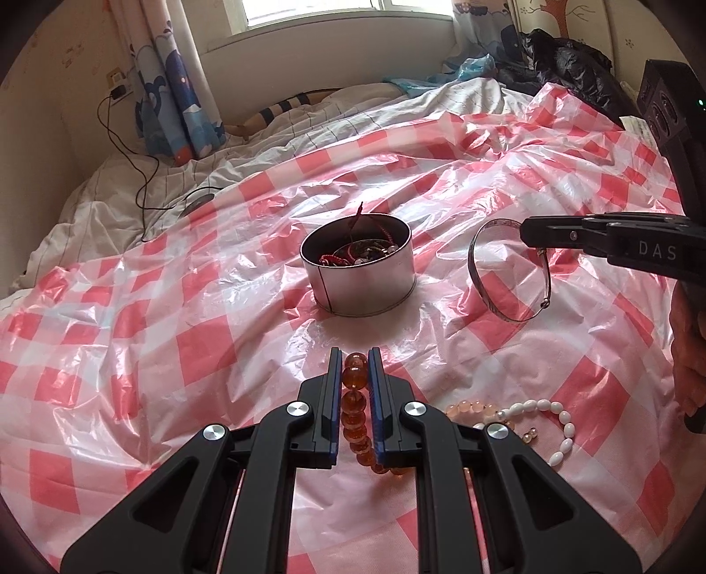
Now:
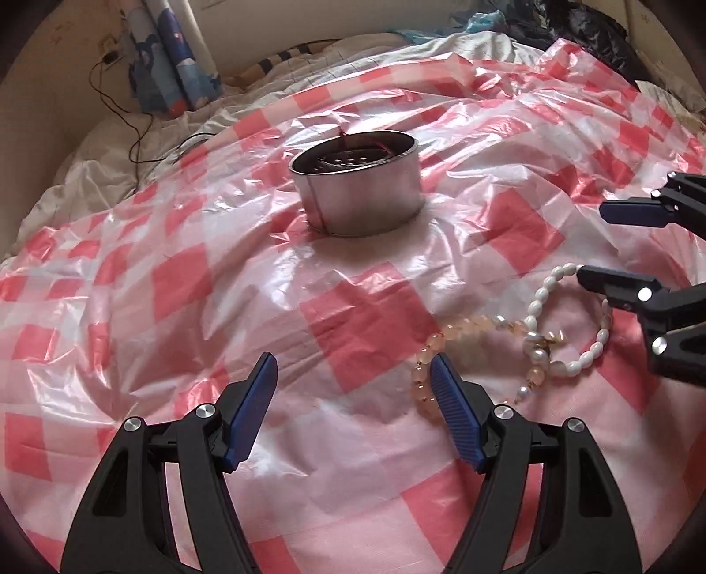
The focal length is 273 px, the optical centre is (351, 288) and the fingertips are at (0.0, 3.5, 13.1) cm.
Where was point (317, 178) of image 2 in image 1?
[326, 272]
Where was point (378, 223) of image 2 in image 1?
[377, 305]
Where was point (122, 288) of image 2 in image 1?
[144, 344]
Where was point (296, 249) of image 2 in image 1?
[307, 327]
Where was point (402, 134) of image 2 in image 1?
[399, 221]
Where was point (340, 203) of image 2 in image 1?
[345, 289]
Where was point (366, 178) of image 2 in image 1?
[368, 267]
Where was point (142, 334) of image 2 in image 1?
[173, 393]
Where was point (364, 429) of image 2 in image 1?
[368, 475]
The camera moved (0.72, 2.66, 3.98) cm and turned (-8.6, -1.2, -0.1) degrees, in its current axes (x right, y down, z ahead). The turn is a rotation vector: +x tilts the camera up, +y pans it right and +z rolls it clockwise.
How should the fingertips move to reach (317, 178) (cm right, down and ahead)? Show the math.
Match in image 1: (326, 272)
Lens distortion: too large to triangulate
Depth by eye ≈ 16.3 cm
Right of the camera ≈ -2.2 cm
Down from the camera ≈ -7.0 cm
Offset = (right, down, depth) − fingertips = (-2.2, -7.0, 16.3) − (0.0, 3.5, 13.1) = (-2.2, -10.5, 3.2) cm
Between the fingers? no
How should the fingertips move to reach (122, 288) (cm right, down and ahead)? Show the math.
Match in image 1: (144, 344)
Lens distortion: too large to triangulate
Depth by eye ≈ 19.1 cm
Right of the camera ≈ -21.8 cm
Down from the camera ≈ 0.0 cm
Offset = (right, down, depth) − fingertips = (-21.8, 0.0, 19.1) − (0.0, 3.5, 13.1) = (-21.8, -3.5, 6.0) cm
Between the fingers? no
